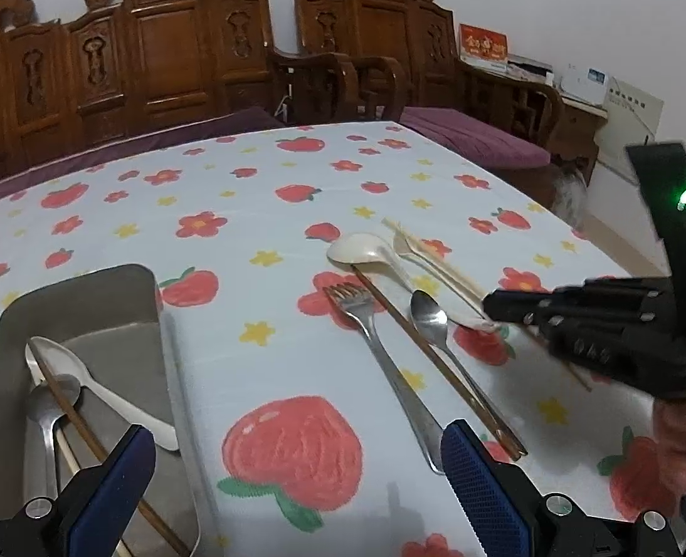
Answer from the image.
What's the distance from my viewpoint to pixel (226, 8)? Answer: 1031 mm
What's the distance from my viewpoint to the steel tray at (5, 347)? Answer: 182 mm
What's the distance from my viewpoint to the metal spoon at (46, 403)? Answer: 182 mm
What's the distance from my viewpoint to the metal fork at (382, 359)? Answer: 259 mm
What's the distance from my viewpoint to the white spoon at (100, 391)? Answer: 199 mm
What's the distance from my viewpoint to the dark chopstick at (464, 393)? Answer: 240 mm
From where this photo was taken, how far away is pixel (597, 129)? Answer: 1394 mm
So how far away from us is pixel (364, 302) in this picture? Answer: 281 mm
